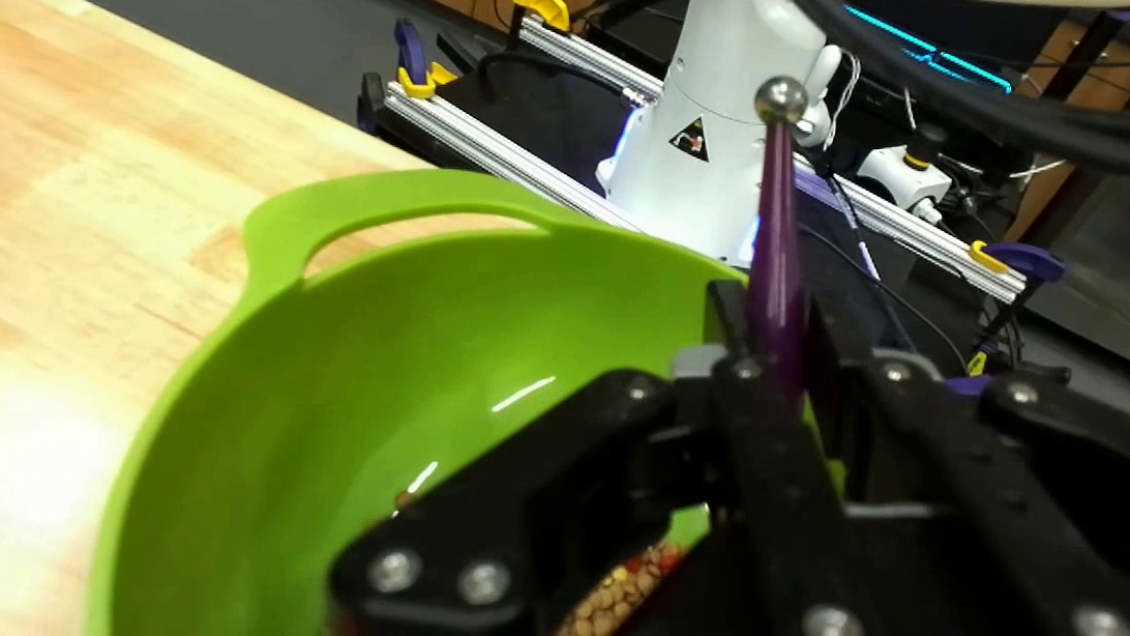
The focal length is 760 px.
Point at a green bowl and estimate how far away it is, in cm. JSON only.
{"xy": [426, 345], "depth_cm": 22.9}
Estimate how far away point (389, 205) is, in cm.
21.7
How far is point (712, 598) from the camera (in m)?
0.082
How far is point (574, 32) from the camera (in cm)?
92.0
